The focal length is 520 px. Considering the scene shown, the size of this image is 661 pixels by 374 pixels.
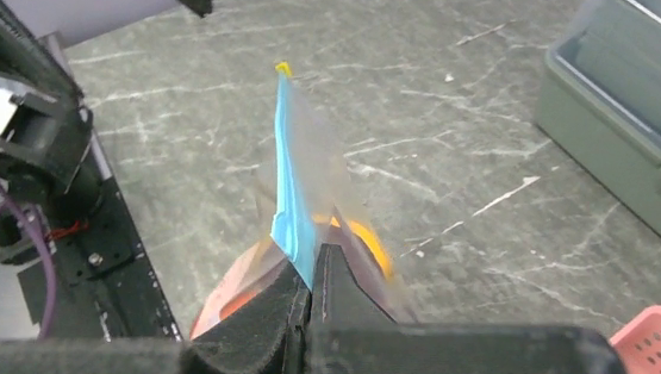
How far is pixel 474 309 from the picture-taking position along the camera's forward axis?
521 mm

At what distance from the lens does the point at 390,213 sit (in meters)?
0.580

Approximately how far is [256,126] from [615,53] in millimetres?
405

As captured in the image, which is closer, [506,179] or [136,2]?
[506,179]

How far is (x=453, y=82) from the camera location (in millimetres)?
680

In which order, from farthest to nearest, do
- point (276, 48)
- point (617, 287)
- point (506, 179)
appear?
1. point (276, 48)
2. point (506, 179)
3. point (617, 287)

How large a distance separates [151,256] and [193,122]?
0.185 m

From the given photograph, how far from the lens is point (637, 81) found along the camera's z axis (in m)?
0.492

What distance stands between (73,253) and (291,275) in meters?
0.520

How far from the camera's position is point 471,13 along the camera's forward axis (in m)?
0.747

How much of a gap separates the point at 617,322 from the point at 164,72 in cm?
62.1

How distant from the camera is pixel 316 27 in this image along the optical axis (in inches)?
29.18

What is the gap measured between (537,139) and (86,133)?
0.508 meters

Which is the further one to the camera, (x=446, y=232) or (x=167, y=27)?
(x=167, y=27)

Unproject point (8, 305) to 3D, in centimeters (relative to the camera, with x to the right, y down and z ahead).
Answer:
(-32.9, 12.2, 53.2)

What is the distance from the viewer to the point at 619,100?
20.32 inches

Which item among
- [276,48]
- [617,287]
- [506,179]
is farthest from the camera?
[276,48]

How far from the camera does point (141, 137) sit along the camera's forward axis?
0.648 m

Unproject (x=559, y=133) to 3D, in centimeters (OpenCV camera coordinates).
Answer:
(27.4, -6.3, 61.1)

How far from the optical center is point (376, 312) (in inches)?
3.60

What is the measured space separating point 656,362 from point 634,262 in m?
0.116

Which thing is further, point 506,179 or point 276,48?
point 276,48

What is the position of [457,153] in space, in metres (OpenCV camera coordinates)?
(0.154, -0.041, 0.621)
